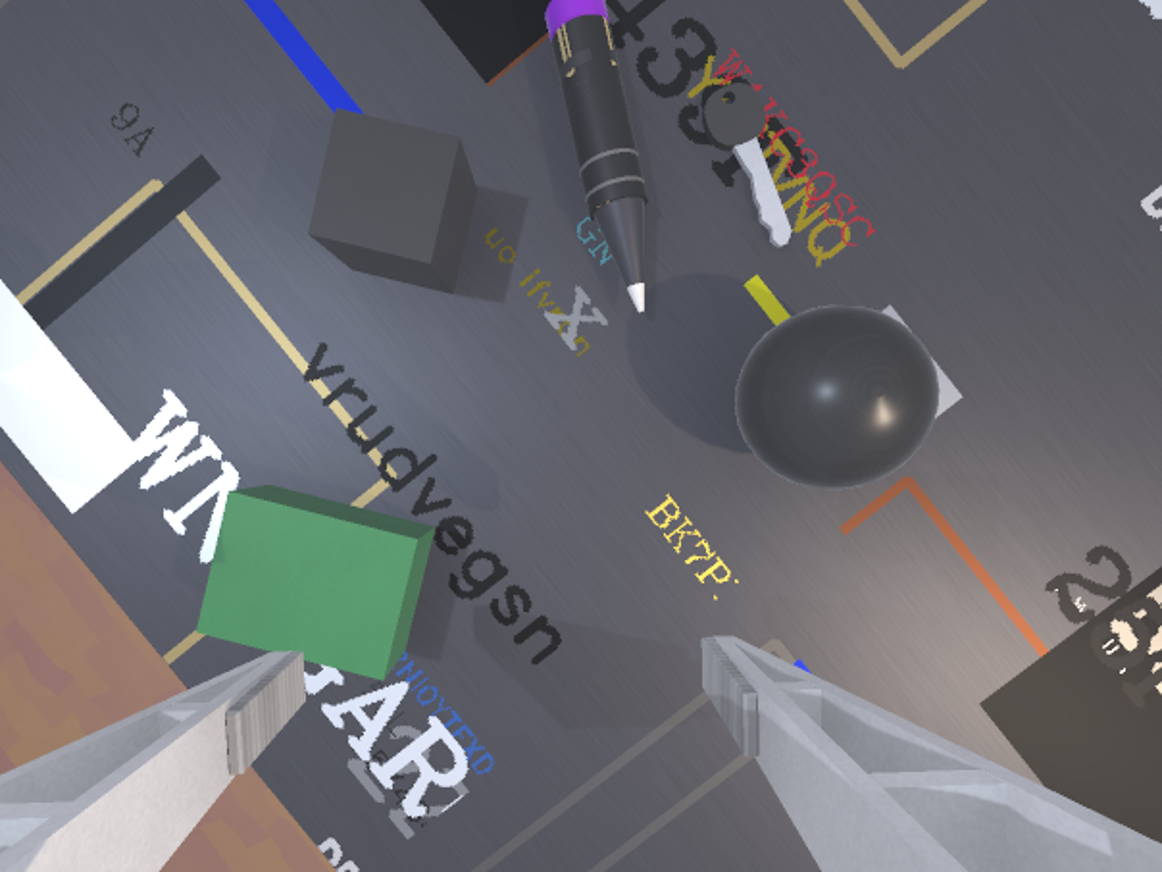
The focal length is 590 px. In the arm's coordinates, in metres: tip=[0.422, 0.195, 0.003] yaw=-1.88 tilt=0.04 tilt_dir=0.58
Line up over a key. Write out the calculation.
Key: pixel (743, 141)
Where the gripper would land: (523, 589)
Gap right in the image: about 0.074 m
Gap up in the image: about 0.139 m
Image right, in the arm's axes = (cos(yaw), sin(yaw)) = (cos(-1.88), sin(-1.88)) = (-0.304, -0.953)
Image up, in the arm's axes = (-sin(yaw), cos(yaw)) = (0.953, -0.304)
Move = gap right * image right + gap up * image up = 0.074 * (-0.304, -0.953) + 0.139 * (0.953, -0.304) = (0.110, -0.113) m
Goal = tip + move = (0.422, 0.195) + (0.110, -0.113) = (0.532, 0.082) m
Distance to move = sqrt(0.110^2 + (-0.113)^2) = 0.158 m
Already lined up (within 0.02 m)? 0.158 >= 0.02, so no
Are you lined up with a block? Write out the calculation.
Block: pixel (314, 578)
Where the gripper would land: (523, 589)
Gap right in the image: about -0.058 m
Gap up in the image: about 0.011 m
Image right, in the arm's axes = (cos(yaw), sin(yaw)) = (cos(-1.88), sin(-1.88)) = (-0.304, -0.953)
Image up, in the arm's axes = (-sin(yaw), cos(yaw)) = (0.953, -0.304)
Move = gap right * image right + gap up * image up = -0.058 * (-0.304, -0.953) + 0.011 * (0.953, -0.304) = (0.028, 0.052) m
Goal = tip + move = (0.422, 0.195) + (0.028, 0.052) = (0.450, 0.247) m
Distance to move = sqrt(0.028^2 + 0.052^2) = 0.059 m
Lined up (within 0.02 m)? 0.059 >= 0.02, so no
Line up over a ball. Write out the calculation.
Ball: pixel (837, 397)
Where the gripper would land: (523, 589)
Gap right in the image: about 0.081 m
Gap up in the image: about 0.056 m
Image right, in the arm's axes = (cos(yaw), sin(yaw)) = (cos(-1.88), sin(-1.88)) = (-0.304, -0.953)
Image up, in the arm's axes = (-sin(yaw), cos(yaw)) = (0.953, -0.304)
Move = gap right * image right + gap up * image up = 0.081 * (-0.304, -0.953) + 0.056 * (0.953, -0.304) = (0.029, -0.094) m
Goal = tip + move = (0.422, 0.195) + (0.029, -0.094) = (0.451, 0.101) m
Distance to move = sqrt(0.029^2 + (-0.094)^2) = 0.098 m
Already lined up (within 0.02 m)? 0.098 >= 0.02, so no
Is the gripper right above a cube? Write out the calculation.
Cube: pixel (395, 201)
Where the gripper would land: (523, 589)
Gap right in the image: about -0.028 m
Gap up in the image: about 0.113 m
Image right, in the arm's axes = (cos(yaw), sin(yaw)) = (cos(-1.88), sin(-1.88)) = (-0.304, -0.953)
Image up, in the arm's axes = (-sin(yaw), cos(yaw)) = (0.953, -0.304)
Move = gap right * image right + gap up * image up = -0.028 * (-0.304, -0.953) + 0.113 * (0.953, -0.304) = (0.116, -0.008) m
Goal = tip + move = (0.422, 0.195) + (0.116, -0.008) = (0.538, 0.187) m
Distance to move = sqrt(0.116^2 + (-0.008)^2) = 0.116 m
Lined up (within 0.02 m)? 0.116 >= 0.02, so no
